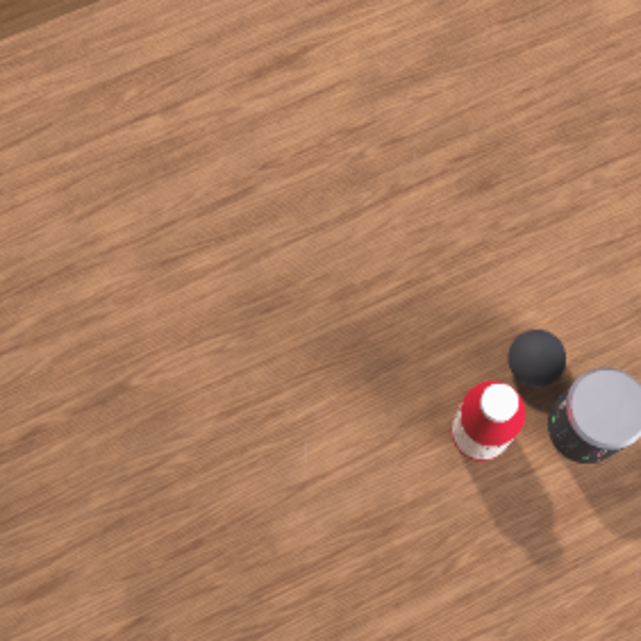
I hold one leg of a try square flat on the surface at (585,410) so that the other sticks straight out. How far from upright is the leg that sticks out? ~2 degrees
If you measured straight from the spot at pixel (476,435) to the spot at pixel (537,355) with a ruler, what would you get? ~12.5 centimetres
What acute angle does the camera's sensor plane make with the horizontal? ~16 degrees
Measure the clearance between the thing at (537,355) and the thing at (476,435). ~3.2 centimetres
